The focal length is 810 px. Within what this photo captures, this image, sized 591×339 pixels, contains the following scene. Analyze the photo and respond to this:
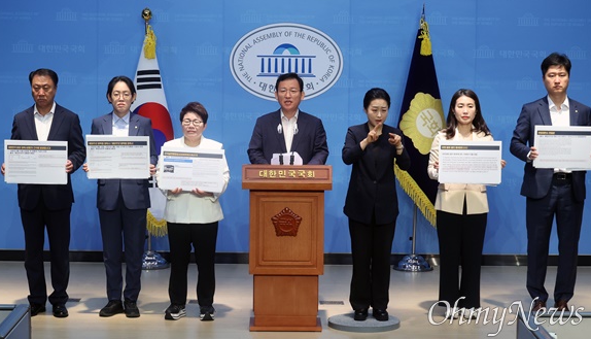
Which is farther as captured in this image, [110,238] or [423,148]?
[423,148]

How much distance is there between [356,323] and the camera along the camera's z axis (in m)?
5.51

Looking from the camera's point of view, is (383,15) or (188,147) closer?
(188,147)

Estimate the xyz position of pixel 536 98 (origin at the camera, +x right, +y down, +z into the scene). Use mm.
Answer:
(2365, -696, 7973)

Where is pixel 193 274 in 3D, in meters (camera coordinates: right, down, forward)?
(-0.95, 0.98, 7.57)

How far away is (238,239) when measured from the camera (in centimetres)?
808

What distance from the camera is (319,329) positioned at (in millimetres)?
5421

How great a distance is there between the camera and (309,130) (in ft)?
19.2

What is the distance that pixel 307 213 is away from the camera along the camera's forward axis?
5297 mm

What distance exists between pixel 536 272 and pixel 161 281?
3187 mm

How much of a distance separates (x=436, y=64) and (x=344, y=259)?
2.11m

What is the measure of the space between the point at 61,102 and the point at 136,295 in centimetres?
289

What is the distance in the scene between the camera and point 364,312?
5601 mm

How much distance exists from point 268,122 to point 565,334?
11.1 feet

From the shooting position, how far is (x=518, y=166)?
8.05 m

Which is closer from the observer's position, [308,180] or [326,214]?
[308,180]

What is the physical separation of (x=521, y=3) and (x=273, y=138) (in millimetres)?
3498

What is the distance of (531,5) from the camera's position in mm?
7970

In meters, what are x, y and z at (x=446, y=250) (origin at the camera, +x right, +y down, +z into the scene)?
(1.06, 0.57, 5.73)

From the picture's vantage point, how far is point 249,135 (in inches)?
314

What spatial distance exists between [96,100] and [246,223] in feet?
6.23
